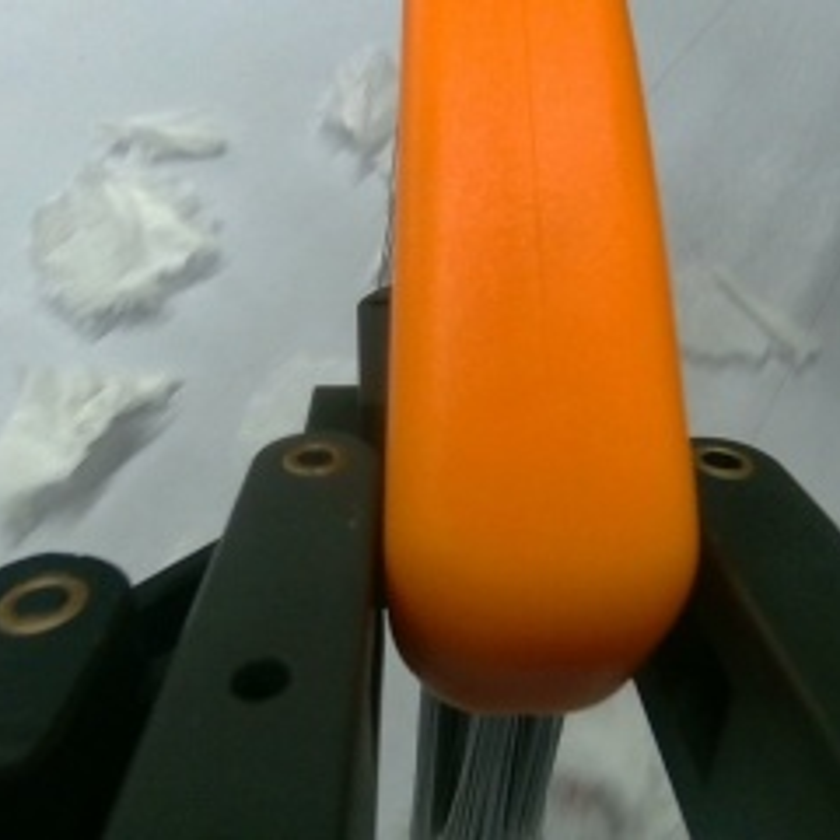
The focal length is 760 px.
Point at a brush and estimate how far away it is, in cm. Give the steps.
Position in the image: (537, 404)
Opposite edges: (386, 420), (684, 420)
Apparent size = 684 - 386 = 298 px
Real size ≈ 2.9 cm
Depth = focal length * real size / apparent size = 760 * 2.9 / 298 = 7.4 cm
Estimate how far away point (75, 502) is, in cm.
19.7
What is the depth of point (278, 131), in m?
0.280
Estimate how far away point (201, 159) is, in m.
0.271
